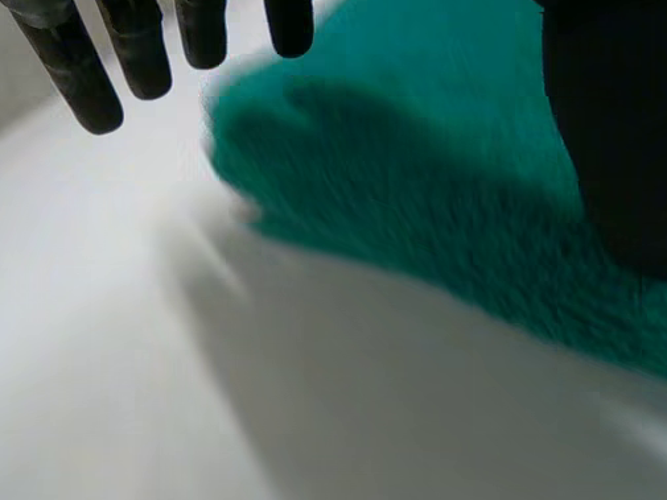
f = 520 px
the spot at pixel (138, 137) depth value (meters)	0.37
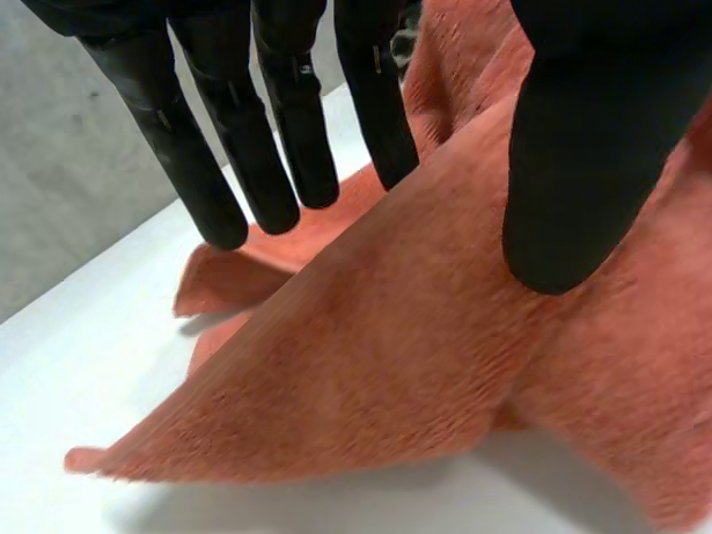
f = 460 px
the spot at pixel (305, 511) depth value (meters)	0.17
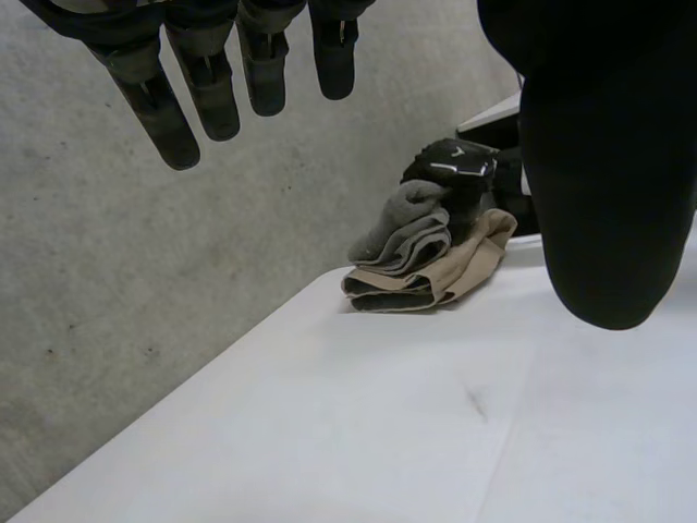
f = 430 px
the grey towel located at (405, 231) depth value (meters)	0.60
